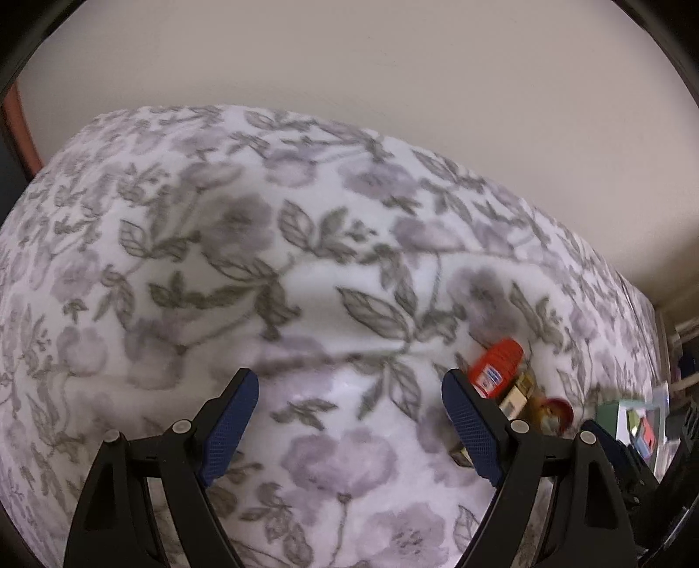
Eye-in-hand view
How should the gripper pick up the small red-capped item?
Close gently around its sides
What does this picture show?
A two-fingered gripper is held over a white fabric with a grey floral pattern, with a few small items, including a red-capped one, near its right finger.
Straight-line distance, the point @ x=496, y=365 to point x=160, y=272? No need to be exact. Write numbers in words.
Two hundred forty-eight millimetres
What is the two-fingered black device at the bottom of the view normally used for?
Gripping and picking up objects
